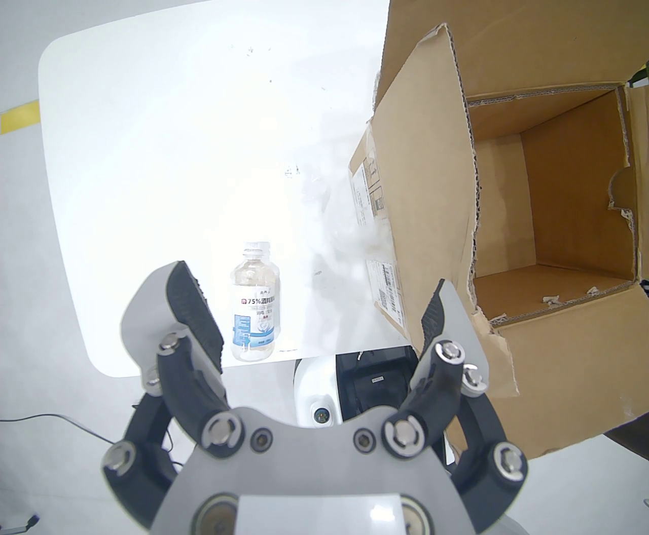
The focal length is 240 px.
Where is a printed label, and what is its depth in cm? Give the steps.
Pixel: (253, 305)
Opposite edges: (253, 286), (253, 346)
Size in pixels = 346 - 286 = 60 px
Real size ≈ 8.9 cm
Depth = focal length * real size / size in pixels = 240 * 8.9 / 60 = 35.6 cm
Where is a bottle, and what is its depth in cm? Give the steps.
Pixel: (253, 277)
Opposite edges: (253, 242), (253, 360)
Size in pixels = 360 - 242 = 118 px
Real size ≈ 17.6 cm
Depth = focal length * real size / size in pixels = 240 * 17.6 / 118 = 35.8 cm
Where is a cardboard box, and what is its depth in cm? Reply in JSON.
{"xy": [541, 149], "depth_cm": 33.5}
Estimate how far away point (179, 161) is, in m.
0.372
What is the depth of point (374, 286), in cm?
37.0
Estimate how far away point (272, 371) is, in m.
1.074
